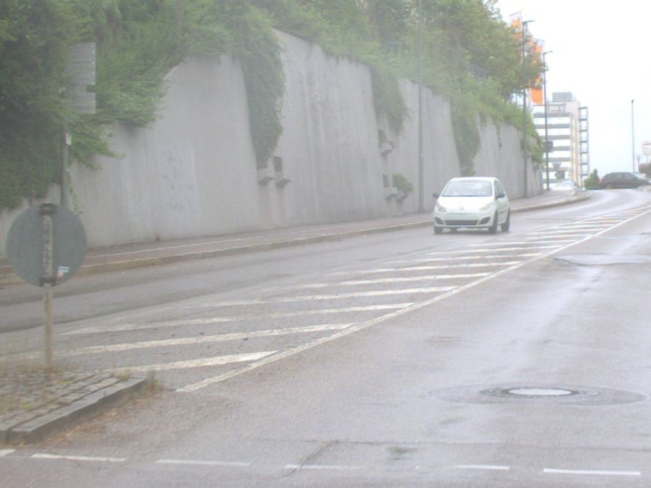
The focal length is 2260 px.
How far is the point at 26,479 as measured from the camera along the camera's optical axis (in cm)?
1175

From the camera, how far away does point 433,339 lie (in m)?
22.3

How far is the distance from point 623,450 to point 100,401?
346 centimetres

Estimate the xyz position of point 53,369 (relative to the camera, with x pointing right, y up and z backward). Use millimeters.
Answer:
(-1958, -898, -16448)

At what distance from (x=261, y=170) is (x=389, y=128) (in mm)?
14209

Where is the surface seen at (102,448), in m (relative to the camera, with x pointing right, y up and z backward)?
(-1.28, -1.16, -13.09)

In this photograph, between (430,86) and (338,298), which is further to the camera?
(430,86)

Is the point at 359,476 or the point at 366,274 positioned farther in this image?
the point at 366,274

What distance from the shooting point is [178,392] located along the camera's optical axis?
16.3 meters

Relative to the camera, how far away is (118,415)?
14.5 m

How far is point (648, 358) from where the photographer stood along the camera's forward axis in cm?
1967

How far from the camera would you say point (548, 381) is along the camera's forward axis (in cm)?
1722

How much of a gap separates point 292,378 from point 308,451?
5.07 meters

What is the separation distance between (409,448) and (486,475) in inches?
56.5

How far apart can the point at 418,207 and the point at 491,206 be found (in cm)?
1418

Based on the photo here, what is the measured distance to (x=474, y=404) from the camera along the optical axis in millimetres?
15920

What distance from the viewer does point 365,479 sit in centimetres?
1172

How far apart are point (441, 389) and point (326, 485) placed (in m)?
5.17

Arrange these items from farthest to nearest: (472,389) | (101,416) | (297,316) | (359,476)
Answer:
(297,316) > (472,389) > (101,416) > (359,476)

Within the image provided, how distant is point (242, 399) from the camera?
16.0 meters

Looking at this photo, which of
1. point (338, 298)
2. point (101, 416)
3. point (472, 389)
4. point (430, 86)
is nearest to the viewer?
point (101, 416)

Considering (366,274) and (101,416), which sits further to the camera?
(366,274)

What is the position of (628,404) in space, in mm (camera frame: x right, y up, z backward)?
(2144, -1128, -15941)
